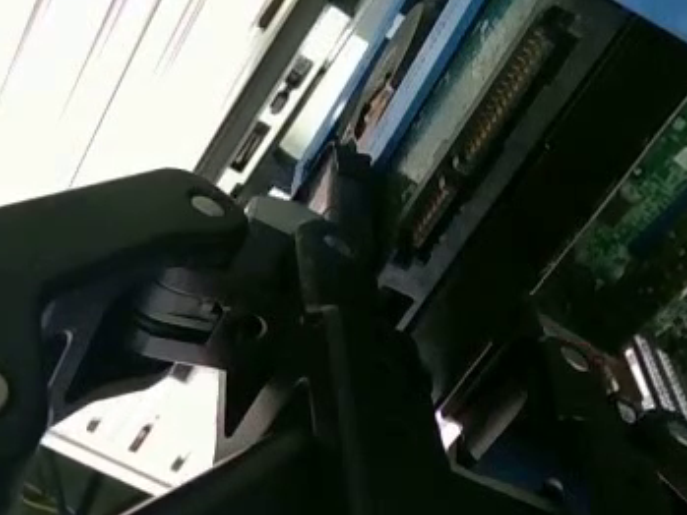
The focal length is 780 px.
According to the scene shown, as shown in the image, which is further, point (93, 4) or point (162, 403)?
point (162, 403)

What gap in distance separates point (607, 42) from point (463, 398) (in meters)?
0.06

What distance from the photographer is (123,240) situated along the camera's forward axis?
9.6cm

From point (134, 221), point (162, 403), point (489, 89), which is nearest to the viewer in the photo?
point (134, 221)

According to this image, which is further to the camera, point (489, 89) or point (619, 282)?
point (619, 282)

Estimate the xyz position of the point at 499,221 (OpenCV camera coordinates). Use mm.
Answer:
(24, -6, 122)

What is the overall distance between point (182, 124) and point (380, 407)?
0.46m

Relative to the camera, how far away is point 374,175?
154 millimetres

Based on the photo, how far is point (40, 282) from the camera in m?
0.08

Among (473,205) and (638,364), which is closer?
(473,205)

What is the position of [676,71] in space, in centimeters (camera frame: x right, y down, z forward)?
(4.7, -2.6, 10.9)

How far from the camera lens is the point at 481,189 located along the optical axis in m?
0.12

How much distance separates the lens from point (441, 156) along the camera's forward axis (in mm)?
127

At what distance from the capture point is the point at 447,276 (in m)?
0.13

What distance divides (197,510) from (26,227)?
0.132 feet

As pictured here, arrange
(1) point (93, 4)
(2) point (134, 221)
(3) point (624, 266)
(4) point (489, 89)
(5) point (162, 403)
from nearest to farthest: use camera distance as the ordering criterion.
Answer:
(2) point (134, 221) → (4) point (489, 89) → (1) point (93, 4) → (3) point (624, 266) → (5) point (162, 403)

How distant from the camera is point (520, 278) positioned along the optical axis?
0.13 m

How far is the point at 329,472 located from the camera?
0.08 meters

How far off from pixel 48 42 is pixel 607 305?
1.289 feet

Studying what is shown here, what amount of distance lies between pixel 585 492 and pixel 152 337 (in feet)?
0.19

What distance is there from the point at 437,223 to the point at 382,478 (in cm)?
5.8

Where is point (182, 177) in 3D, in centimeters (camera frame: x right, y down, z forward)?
(-2.3, -1.1, 11.4)

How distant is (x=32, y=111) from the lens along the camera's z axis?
1.715ft
